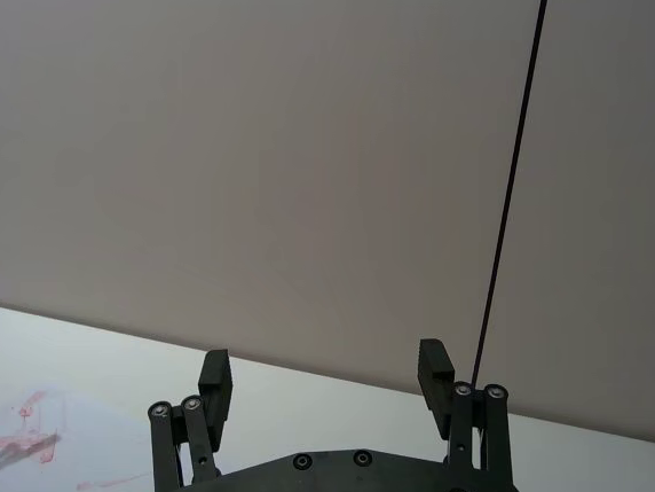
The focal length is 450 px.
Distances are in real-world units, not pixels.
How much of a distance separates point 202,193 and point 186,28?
0.161m

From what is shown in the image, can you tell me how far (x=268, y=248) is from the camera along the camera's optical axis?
1.581ft

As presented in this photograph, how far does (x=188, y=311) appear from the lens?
20.88 inches

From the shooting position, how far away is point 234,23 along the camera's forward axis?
0.391m

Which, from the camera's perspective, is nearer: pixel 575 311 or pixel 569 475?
pixel 569 475

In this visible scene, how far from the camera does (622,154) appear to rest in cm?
36.9

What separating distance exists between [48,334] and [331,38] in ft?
1.454

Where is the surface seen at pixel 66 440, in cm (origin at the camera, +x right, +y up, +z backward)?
(-22.3, -16.7, -37.7)

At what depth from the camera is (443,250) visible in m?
0.437

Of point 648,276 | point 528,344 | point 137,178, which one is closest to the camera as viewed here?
point 648,276

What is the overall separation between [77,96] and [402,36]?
1.118 feet

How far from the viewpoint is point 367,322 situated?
479mm

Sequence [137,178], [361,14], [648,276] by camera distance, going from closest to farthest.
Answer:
1. [361,14]
2. [648,276]
3. [137,178]

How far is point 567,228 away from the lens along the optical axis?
0.404 metres

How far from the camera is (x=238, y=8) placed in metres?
0.385

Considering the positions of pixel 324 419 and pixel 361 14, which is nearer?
pixel 361 14

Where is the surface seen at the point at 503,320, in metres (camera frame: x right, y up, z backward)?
(0.172, -0.073, -0.444)

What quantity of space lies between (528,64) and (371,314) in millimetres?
271

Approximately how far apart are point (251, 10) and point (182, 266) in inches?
11.07

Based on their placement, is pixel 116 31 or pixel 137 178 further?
pixel 137 178

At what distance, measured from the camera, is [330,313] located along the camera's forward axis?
0.487m

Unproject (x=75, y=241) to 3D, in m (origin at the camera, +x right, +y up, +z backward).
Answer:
(-0.309, 0.006, -0.540)

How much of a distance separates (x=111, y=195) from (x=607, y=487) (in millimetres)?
560
